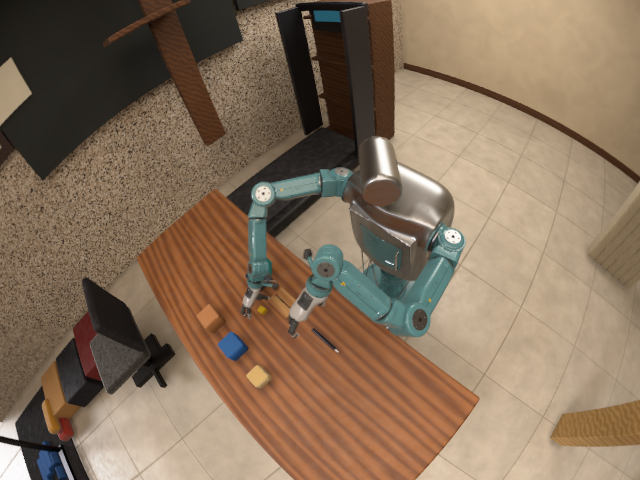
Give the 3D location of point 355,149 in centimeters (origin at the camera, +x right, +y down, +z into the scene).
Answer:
(32.6, -83.1, 245.6)

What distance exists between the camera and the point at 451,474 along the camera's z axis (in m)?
1.15

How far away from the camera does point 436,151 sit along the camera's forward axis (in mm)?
2719

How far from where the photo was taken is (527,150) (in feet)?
8.42

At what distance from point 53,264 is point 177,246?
1681mm

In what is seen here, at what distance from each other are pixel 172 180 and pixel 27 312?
2.17m

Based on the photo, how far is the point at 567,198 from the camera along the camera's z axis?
6.910 feet

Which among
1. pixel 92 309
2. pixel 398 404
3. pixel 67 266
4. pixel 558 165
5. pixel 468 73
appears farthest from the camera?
pixel 468 73

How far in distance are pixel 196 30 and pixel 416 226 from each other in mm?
2289

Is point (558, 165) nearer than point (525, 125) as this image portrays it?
Yes

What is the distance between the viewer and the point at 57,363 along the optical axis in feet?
5.44

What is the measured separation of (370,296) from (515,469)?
181.7 cm

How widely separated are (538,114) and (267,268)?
4251 mm

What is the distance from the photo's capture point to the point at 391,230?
3.019 feet

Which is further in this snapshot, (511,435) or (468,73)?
(468,73)

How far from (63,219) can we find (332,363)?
8.160 feet

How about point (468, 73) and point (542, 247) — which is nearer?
point (542, 247)

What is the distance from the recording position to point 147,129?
77.66 inches

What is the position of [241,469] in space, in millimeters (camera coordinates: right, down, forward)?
(-518, 1515, 1352)

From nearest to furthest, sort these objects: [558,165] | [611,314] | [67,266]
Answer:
[611,314]
[67,266]
[558,165]

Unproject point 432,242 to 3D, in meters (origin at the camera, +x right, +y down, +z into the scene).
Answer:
(0.355, 0.008, 0.831)

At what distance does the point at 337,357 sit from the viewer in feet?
3.45

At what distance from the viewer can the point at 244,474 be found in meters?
1.33
